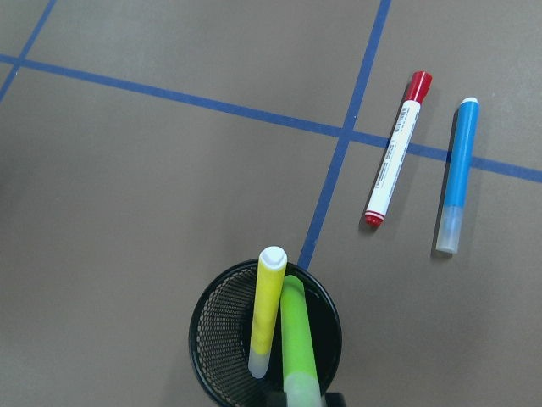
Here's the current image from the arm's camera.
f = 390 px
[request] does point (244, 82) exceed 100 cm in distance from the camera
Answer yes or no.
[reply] no
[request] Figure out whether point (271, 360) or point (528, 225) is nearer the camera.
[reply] point (271, 360)
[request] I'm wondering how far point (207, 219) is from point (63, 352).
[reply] 18.0 cm
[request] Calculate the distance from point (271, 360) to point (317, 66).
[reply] 27.8 cm
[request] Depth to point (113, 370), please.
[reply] 34.5 cm
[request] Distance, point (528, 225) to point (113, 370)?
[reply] 36.9 cm
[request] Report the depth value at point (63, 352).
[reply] 35.9 cm
